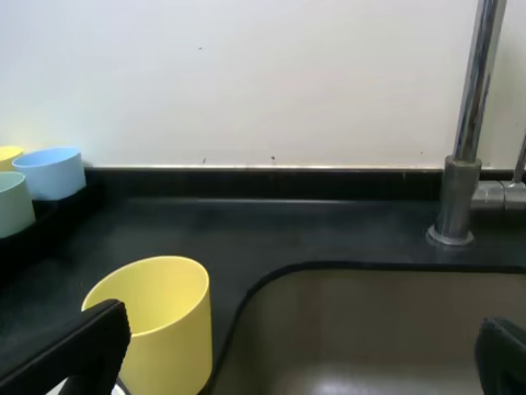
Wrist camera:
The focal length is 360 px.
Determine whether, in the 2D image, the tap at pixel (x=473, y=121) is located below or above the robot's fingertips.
above
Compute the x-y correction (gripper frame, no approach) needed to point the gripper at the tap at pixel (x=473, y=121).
right by 16.6 cm and down by 2.5 cm
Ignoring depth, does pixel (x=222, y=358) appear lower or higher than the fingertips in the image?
lower
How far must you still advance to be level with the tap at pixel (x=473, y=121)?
28.1 cm
